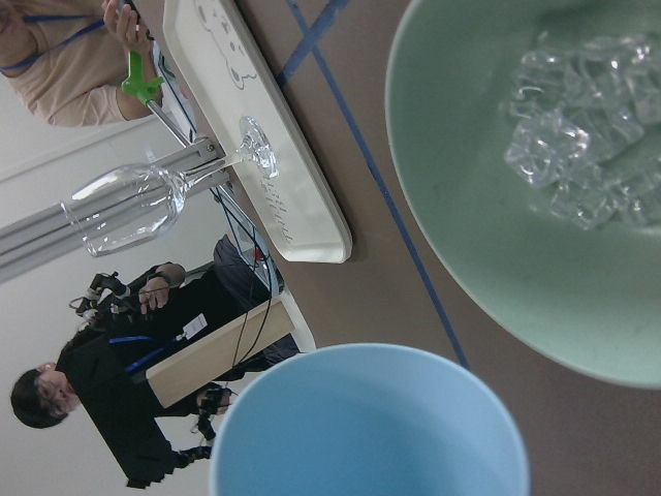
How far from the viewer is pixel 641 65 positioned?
0.488 ft

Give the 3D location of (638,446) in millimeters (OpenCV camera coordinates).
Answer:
(159, 102, 247)

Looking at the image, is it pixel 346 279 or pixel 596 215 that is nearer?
pixel 596 215

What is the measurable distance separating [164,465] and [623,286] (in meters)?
1.301

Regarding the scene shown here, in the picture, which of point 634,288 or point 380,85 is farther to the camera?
point 380,85

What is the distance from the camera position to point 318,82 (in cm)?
34.3

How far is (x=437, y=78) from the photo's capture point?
176 millimetres

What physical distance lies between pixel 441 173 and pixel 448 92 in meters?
0.033

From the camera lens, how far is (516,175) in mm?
201

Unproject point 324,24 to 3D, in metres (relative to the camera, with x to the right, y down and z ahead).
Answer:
(-0.004, -0.142, 0.300)

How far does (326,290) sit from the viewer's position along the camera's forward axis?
0.571 metres

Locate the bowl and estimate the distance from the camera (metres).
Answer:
(496,279), 0.200 metres

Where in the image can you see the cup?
[373,425]

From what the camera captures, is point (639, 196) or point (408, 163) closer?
point (639, 196)

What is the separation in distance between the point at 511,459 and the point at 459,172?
0.365 feet

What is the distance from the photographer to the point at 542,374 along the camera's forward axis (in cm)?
29.0

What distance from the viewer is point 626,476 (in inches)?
10.50

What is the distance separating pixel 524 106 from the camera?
0.610 ft

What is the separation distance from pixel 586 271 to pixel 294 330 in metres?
1.206
